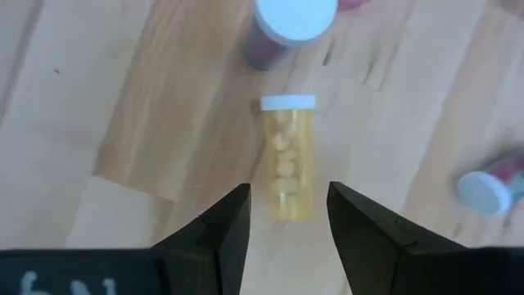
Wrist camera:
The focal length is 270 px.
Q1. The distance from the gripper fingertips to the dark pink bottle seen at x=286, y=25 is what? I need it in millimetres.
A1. 63 millimetres.

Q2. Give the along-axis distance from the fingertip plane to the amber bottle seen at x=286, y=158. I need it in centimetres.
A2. 3 centimetres.

